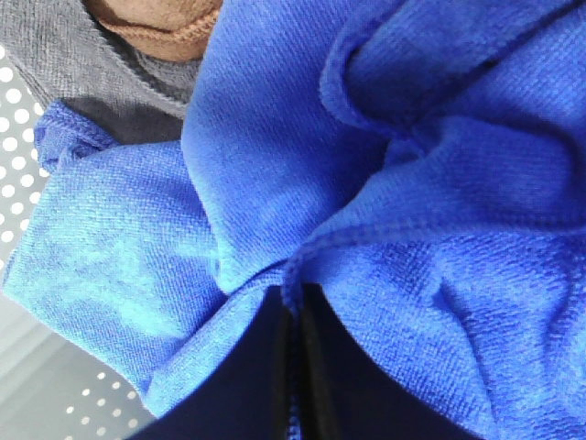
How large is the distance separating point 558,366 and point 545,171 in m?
0.059

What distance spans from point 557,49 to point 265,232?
0.298 feet

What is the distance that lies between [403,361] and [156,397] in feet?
0.345

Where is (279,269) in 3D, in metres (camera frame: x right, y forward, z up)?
(-0.004, 0.151, -0.023)

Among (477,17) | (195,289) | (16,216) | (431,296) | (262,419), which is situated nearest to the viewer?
(262,419)

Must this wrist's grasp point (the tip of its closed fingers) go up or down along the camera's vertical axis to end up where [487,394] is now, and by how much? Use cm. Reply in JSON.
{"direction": "down", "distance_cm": 2.7}

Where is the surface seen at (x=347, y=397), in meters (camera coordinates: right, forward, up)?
(0.009, 0.069, -0.030)

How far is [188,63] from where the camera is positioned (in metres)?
0.157

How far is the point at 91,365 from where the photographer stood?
247 mm

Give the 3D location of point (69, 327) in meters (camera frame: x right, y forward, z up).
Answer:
(-0.092, 0.190, -0.053)

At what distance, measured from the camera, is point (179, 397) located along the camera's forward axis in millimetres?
179

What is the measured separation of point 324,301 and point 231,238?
0.049 meters

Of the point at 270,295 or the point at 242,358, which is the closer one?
the point at 242,358

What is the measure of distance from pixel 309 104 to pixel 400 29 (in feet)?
0.104

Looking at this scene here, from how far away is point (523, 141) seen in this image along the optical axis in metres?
0.111

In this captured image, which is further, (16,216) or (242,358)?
(16,216)

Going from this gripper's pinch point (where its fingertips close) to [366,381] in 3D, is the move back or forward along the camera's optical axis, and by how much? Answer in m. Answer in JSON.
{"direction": "back", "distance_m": 0.047}

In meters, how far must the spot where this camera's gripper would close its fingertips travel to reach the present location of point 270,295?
0.016

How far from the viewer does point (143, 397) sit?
0.638 feet

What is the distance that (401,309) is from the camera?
0.132 metres

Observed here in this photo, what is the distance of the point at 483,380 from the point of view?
0.449 ft

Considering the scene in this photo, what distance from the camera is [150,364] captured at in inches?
7.57

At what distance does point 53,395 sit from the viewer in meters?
0.242

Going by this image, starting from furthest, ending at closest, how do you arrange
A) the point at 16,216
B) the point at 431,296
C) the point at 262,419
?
the point at 16,216, the point at 431,296, the point at 262,419

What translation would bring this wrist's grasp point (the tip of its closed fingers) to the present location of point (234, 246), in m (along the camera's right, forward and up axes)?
(-0.018, 0.025, 0.017)

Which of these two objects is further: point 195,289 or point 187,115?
point 195,289

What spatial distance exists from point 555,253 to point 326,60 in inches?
3.16
